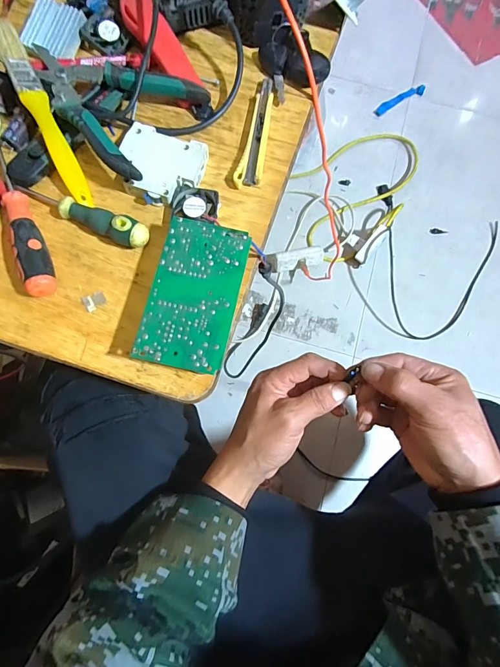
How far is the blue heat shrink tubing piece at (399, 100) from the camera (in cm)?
107.5
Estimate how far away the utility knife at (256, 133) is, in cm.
36.8
